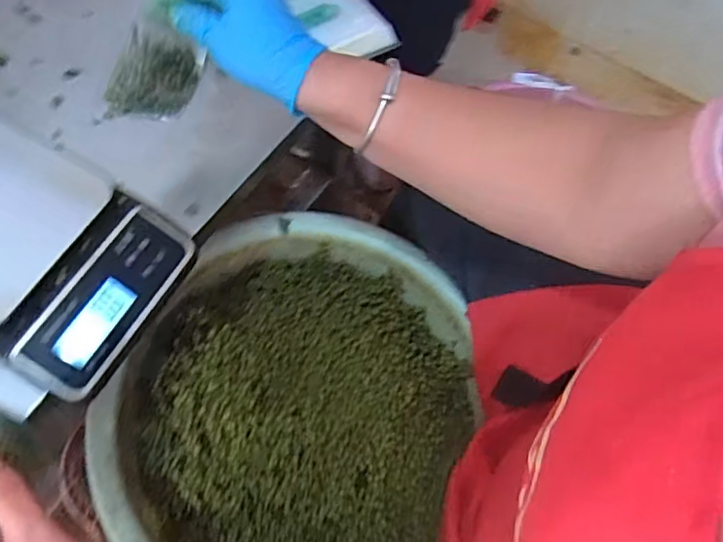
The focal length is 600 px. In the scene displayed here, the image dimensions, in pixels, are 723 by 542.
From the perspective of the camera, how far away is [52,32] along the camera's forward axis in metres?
0.557

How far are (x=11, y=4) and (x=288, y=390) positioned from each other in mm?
485

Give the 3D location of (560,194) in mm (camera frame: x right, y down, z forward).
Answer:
(120, -48, 374)

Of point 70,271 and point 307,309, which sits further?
point 307,309

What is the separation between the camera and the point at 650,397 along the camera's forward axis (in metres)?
0.244

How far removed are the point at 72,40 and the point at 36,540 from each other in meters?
0.457

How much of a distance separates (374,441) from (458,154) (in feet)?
0.931

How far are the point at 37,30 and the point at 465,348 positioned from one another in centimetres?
53.9

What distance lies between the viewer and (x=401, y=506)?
21.23 inches

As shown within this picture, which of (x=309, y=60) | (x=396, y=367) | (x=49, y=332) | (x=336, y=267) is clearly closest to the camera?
(x=309, y=60)

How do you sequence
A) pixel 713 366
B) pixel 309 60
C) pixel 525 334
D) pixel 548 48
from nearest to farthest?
pixel 713 366 < pixel 309 60 < pixel 525 334 < pixel 548 48

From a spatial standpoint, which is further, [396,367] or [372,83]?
[396,367]

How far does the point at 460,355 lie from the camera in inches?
24.80

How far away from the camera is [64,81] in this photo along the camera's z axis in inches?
21.14

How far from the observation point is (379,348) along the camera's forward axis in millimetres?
588

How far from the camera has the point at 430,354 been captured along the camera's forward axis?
631 millimetres

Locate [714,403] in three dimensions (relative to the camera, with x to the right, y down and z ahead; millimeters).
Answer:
(120, 44, 221)

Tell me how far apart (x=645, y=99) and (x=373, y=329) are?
2.885 ft

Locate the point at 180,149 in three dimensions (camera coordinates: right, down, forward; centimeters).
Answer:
(-16.9, -11.3, 53.6)

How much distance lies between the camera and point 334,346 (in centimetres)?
59.0

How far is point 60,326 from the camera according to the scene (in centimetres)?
41.3

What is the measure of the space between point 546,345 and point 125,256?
345mm

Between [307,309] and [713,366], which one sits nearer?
[713,366]
